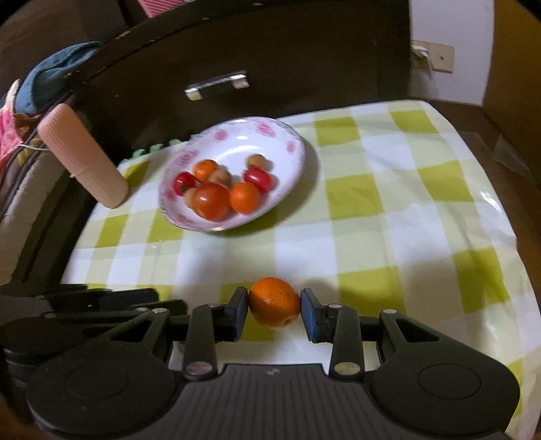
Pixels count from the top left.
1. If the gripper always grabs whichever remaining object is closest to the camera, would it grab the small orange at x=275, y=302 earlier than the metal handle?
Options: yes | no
yes
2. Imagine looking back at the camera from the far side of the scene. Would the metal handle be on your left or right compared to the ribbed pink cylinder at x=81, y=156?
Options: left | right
left
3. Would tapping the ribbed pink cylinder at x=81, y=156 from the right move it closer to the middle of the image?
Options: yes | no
no
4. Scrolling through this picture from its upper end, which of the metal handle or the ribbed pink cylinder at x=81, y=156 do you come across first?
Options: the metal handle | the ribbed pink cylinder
the metal handle
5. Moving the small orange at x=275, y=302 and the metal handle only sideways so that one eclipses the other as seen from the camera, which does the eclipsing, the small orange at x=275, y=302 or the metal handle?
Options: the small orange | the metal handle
the small orange
